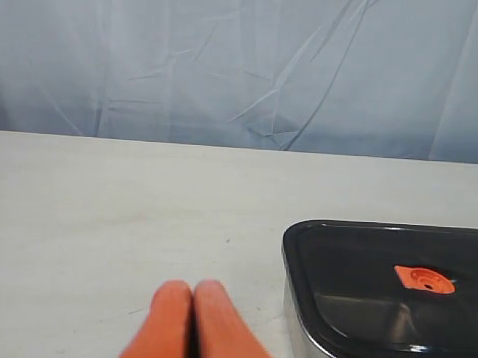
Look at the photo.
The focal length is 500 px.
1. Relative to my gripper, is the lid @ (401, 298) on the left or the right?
Right, that's it.
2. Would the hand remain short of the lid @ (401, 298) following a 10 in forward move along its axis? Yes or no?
No
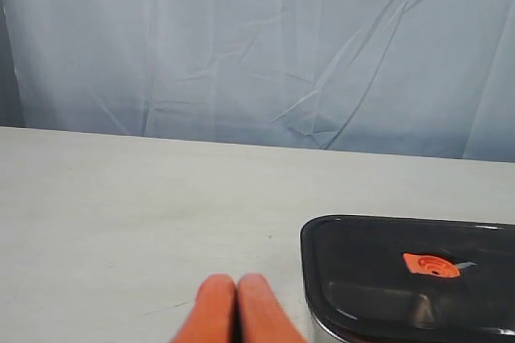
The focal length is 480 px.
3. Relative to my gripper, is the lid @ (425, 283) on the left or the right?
Right, that's it.
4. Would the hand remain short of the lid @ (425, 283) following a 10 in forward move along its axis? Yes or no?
No
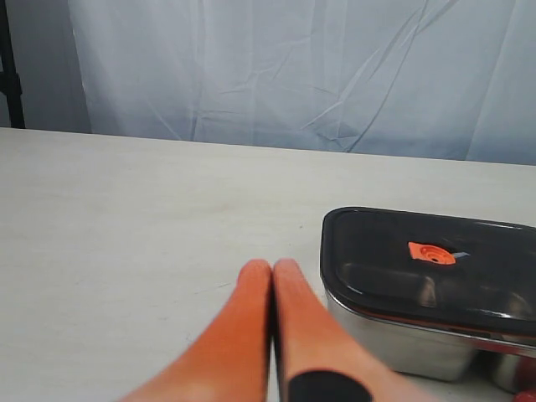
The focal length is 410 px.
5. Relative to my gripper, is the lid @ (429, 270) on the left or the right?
Right, that's it.
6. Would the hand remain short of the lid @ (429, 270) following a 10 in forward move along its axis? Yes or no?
No
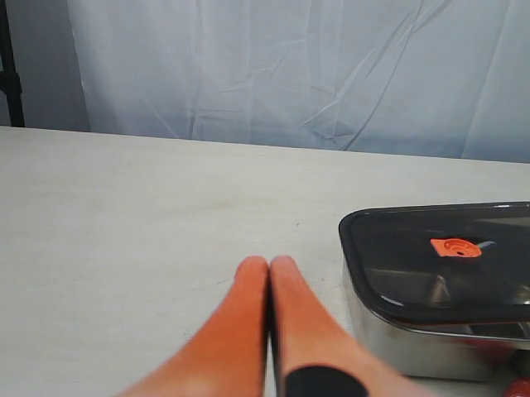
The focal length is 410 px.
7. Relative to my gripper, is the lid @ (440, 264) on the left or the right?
Right, that's it.
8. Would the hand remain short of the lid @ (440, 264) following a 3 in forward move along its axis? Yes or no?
Yes
